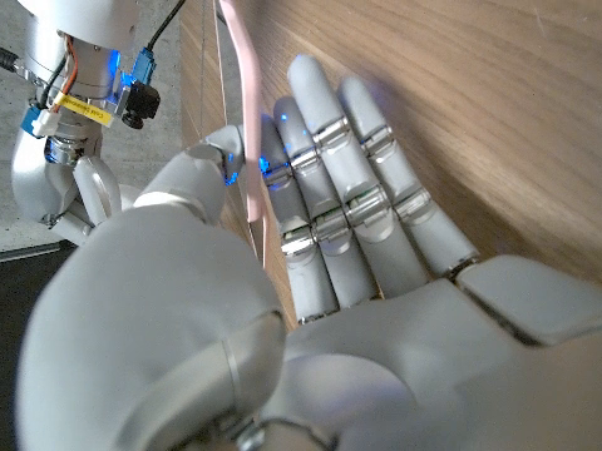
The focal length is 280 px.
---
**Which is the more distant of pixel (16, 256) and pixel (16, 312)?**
Pixel (16, 256)

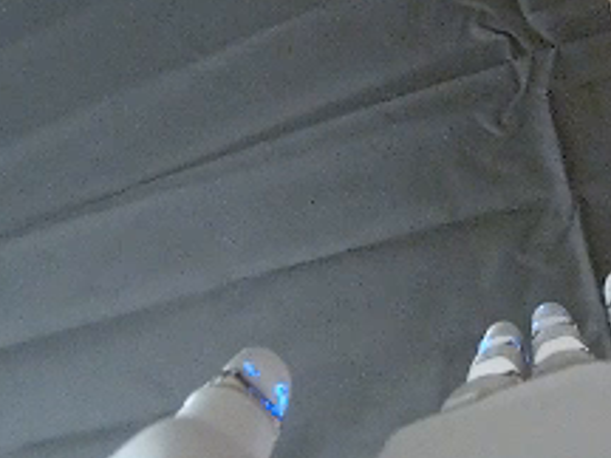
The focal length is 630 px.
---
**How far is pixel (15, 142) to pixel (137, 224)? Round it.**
15 cm

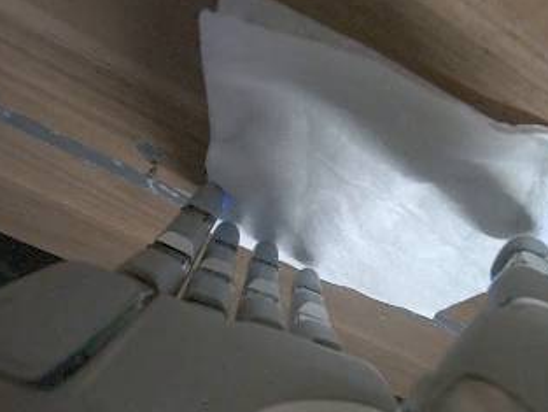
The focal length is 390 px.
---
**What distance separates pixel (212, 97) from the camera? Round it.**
13 cm

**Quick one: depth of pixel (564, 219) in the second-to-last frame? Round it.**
44 cm

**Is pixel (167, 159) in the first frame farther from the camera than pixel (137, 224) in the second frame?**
Yes

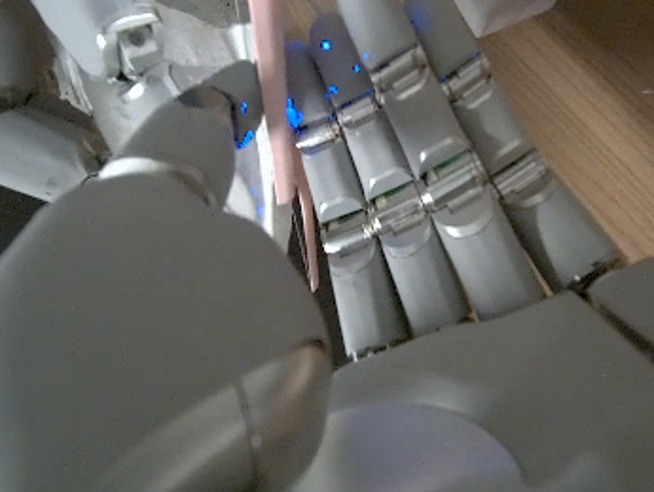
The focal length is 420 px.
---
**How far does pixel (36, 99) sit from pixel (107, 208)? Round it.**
13 cm

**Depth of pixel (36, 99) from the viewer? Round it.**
16 cm

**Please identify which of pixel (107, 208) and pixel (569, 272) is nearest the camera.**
Pixel (107, 208)

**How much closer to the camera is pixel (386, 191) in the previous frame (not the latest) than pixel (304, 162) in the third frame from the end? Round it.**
40 cm

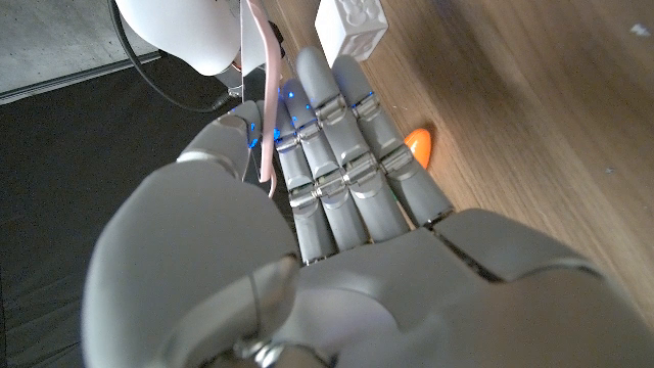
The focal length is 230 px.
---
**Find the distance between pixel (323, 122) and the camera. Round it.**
11 cm

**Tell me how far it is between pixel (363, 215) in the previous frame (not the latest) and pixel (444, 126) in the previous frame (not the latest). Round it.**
3 cm

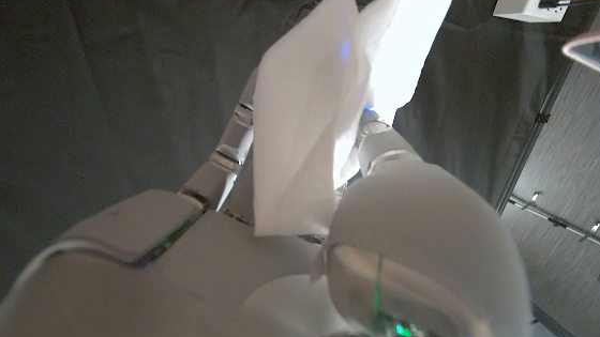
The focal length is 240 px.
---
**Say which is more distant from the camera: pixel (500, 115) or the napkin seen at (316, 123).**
Pixel (500, 115)

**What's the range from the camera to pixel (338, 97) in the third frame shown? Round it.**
11 cm

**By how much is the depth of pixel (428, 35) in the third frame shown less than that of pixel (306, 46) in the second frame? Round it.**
45 cm

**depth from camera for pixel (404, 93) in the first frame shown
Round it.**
19 cm

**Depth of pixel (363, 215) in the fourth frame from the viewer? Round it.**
11 cm

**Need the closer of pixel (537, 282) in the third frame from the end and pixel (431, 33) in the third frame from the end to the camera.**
Pixel (537, 282) in the third frame from the end

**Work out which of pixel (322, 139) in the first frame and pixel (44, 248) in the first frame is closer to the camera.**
Pixel (322, 139) in the first frame

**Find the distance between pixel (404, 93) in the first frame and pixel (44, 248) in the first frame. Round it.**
104 cm

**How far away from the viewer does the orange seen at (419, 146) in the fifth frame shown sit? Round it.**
22 cm

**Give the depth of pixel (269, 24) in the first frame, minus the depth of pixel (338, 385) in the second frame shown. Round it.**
-15 cm

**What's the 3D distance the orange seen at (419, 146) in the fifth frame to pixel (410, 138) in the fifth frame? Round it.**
1 cm

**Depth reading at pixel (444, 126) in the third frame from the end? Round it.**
10 cm

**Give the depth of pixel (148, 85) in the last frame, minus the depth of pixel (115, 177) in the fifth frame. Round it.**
-27 cm

